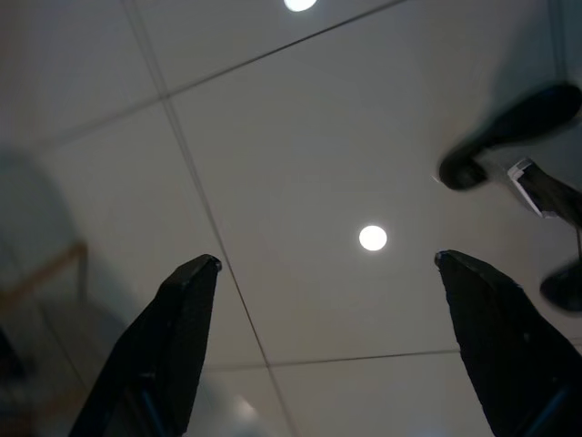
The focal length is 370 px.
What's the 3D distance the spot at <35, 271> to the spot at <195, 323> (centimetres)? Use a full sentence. The direct distance between the spot at <35, 271> and the spot at <195, 323> works out to 107.3 cm.
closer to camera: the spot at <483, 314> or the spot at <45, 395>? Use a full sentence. Of the spot at <483, 314> and the spot at <45, 395>, nearest the camera position is the spot at <483, 314>.
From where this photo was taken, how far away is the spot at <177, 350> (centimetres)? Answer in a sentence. The distance from the camera to the spot at <177, 350> comes out to 7.6 cm.
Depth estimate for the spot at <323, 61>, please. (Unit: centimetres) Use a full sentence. The spot at <323, 61> has a depth from the camera of 60.4 cm.
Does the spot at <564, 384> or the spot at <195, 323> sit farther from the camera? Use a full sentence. Checking the spot at <564, 384> against the spot at <195, 323>, the farther from the camera turns out to be the spot at <195, 323>.
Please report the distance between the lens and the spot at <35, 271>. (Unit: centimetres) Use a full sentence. The camera is separated from the spot at <35, 271> by 93.8 cm.
